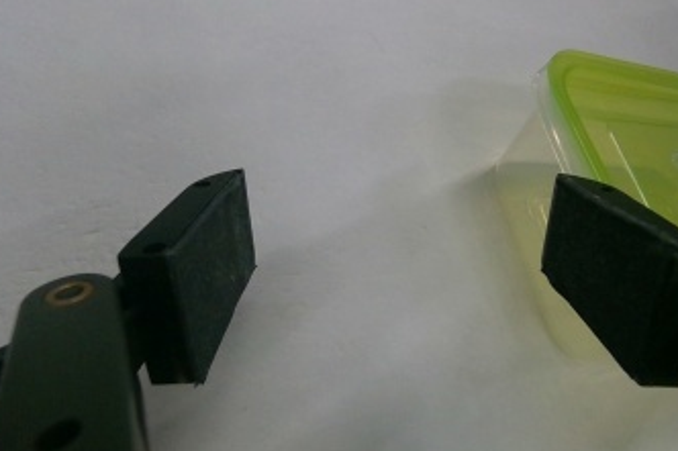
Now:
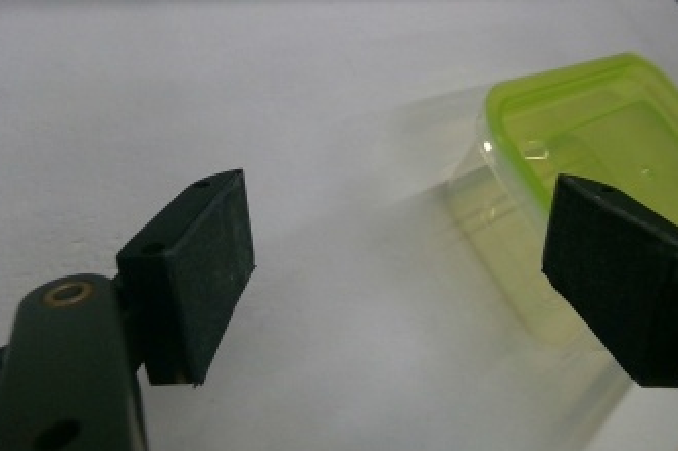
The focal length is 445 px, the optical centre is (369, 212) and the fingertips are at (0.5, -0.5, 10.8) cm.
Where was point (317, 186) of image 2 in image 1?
[350, 171]
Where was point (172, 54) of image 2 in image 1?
[189, 30]
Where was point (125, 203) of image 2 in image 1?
[143, 189]
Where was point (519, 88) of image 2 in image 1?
[587, 62]
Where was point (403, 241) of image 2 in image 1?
[448, 231]
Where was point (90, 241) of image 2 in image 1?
[106, 232]
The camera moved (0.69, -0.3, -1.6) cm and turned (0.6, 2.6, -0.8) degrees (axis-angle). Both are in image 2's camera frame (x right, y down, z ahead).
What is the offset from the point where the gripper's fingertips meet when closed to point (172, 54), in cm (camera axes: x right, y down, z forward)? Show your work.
In image 1: (189, 30)
Lens distortion: small
Corrected for the turn = (189, 30) rotated by (-0.6, -2.6, 0.8) degrees = (168, 29)
Disparity in y = 29 − 54 = -25 px
Pixels from centre = 29 − 212 = -183 px
Depth = (focal length × move down − pixels from centre × move ahead) ÷ disparity = (445 × (-0.3) − (-183) × (-1.6)) ÷ (-25) = (-133.5 − 292.8) ÷ (-25) = -426.3 ÷ (-25) = 17.1 cm
Right of the camera ≈ -7.7 cm
Down from the camera ≈ -6.2 cm
Offset = (right, down, depth) − fingertips = (-7.7, -6.2, 17.1) − (0.5, -0.5, 10.8) = (-8.2, -5.7, 6.3) cm
Between the fingers? no
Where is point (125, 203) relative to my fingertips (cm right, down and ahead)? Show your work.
In image 1: (143, 189)
Lens distortion: small
Corrected for the turn = (143, 189) rotated by (-0.6, -2.6, 0.8) degrees = (117, 190)
Disparity in y = 190 − 203 = -13 px
Pixels from centre = 190 − 212 = -22 px
Depth = (focal length × move down − pixels from centre × move ahead) ÷ disparity = (445 × (-0.3) − (-22) × (-1.6)) ÷ (-13) = (-133.5 − 35.2) ÷ (-13) = -168.7 ÷ (-13) = 13.0 cm
Right of the camera = (x − centre x) × depth ÷ focal length = (125 − 369) × 13.0 ÷ 445 = -7.1 cm
Down from the camera = (y − centre y) × depth ÷ focal length = (203 − 212) × 13.0 ÷ 445 = -0.3 cm
Offset = (right, down, depth) − fingertips = (-7.1, -0.3, 13.0) − (0.5, -0.5, 10.8) = (-7.6, 0.2, 2.2) cm
Between the fingers? no
